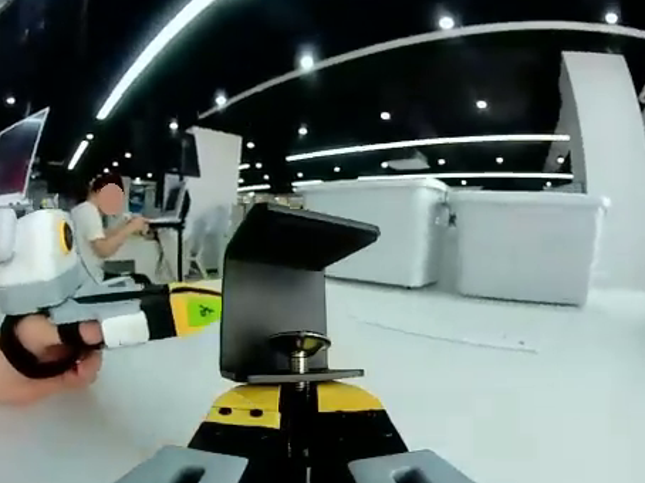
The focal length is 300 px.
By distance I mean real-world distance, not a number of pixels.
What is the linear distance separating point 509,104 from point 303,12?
10.010ft

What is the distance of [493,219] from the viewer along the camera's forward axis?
59.4cm

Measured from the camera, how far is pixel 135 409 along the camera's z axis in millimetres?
175

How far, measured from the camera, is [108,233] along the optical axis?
4.373 feet

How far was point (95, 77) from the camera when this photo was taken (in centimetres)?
259.4

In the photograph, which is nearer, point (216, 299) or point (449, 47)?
point (216, 299)

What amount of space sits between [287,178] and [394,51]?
299.6 cm

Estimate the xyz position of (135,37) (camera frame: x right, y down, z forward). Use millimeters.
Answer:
(-1948, -2164, 2167)

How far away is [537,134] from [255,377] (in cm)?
547.6

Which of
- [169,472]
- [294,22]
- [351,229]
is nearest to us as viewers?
[169,472]

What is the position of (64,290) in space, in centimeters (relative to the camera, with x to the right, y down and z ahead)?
(-17.4, 3.5, 14.6)

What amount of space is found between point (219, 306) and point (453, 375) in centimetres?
24.5

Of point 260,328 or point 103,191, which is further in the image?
point 103,191

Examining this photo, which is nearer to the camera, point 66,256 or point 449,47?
point 66,256

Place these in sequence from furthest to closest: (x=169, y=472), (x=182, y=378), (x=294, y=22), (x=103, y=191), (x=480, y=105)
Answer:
(x=480, y=105), (x=294, y=22), (x=103, y=191), (x=182, y=378), (x=169, y=472)

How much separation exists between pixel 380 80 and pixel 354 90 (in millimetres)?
453

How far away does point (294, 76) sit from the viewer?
3.338m

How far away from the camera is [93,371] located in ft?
0.547

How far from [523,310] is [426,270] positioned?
0.297 meters

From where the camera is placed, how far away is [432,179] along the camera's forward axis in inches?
27.85

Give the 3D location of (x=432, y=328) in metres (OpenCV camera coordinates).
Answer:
(0.172, 0.136, 0.433)

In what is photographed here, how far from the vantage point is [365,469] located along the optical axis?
0.052 m

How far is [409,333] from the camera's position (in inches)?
16.42
